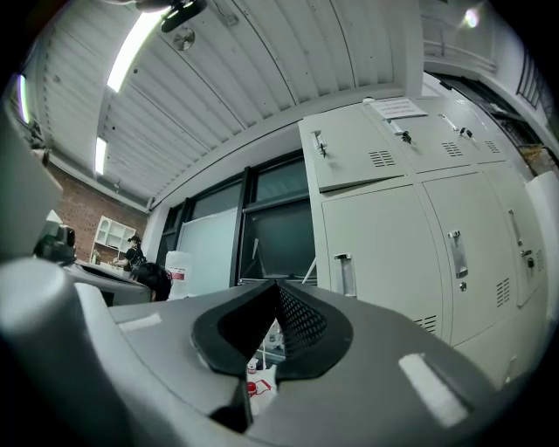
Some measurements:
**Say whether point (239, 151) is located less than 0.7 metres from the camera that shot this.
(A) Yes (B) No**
(B)

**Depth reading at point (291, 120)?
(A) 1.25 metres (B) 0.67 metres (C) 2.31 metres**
(A)

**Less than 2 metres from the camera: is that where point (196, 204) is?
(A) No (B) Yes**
(A)

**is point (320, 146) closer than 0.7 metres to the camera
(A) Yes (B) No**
(A)

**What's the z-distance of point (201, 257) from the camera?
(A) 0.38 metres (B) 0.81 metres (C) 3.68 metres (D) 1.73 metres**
(D)

